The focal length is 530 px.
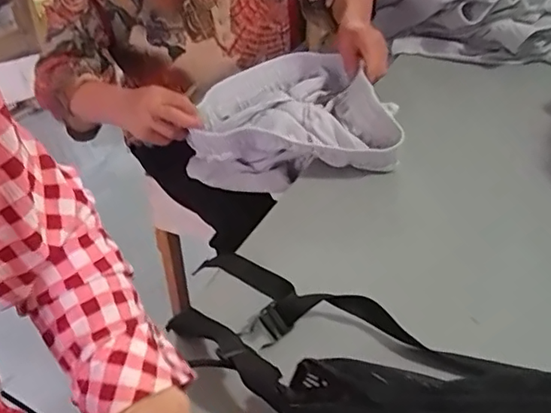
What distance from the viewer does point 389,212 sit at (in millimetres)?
678

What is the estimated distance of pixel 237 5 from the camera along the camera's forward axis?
2.892ft

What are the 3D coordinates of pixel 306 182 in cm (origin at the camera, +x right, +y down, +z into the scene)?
(3.9, -3.2, 70.0)

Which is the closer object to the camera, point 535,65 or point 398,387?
point 398,387

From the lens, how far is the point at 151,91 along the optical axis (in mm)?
686

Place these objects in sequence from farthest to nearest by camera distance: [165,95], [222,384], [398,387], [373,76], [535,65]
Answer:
[535,65], [373,76], [165,95], [222,384], [398,387]

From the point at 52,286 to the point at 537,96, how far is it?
0.77 meters

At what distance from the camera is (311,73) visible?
0.82 m

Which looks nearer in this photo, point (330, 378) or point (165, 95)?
point (330, 378)

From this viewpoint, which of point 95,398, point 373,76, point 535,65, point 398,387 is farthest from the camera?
point 535,65

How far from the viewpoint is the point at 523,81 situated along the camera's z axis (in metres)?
0.88

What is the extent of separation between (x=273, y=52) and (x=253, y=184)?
0.33m

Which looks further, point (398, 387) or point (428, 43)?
point (428, 43)

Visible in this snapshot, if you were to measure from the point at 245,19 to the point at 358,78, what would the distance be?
274mm

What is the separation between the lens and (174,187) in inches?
36.23

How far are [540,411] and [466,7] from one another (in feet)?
2.32

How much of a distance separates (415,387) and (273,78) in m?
0.57

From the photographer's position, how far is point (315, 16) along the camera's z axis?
3.108 ft

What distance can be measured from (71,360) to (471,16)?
2.618 feet

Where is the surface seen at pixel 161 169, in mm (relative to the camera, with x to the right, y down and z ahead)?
(-203, -66, 934)

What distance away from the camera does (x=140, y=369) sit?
0.32 meters

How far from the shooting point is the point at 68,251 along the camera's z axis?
13.22 inches

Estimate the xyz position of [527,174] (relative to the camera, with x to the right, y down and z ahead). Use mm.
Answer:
(327, -42, 721)
